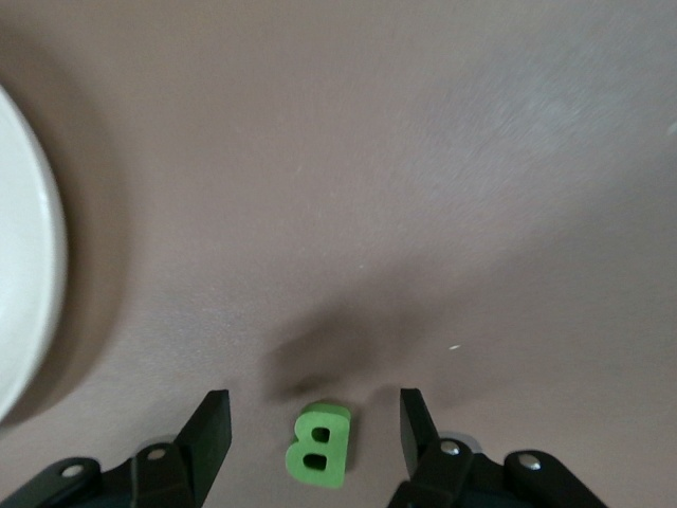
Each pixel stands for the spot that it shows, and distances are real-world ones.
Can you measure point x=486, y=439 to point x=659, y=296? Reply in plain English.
Around 0.087m.

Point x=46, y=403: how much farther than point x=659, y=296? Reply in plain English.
My estimate is 0.032m.

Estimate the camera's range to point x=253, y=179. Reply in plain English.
Its depth is about 0.171m.

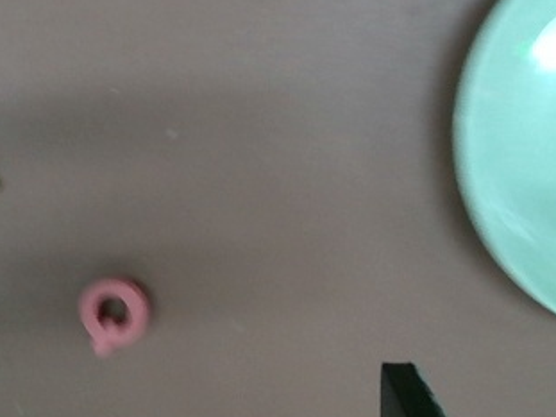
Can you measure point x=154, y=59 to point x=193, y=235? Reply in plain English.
Around 0.089m.

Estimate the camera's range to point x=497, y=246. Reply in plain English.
Its depth is about 0.328m.

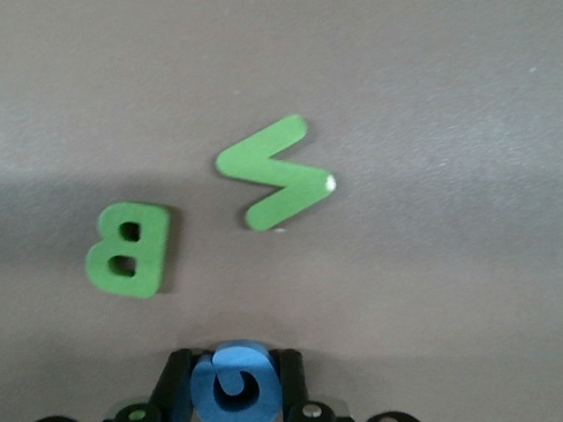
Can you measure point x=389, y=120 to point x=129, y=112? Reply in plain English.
Around 0.090m.

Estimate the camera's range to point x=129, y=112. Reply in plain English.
Its depth is about 0.152m.

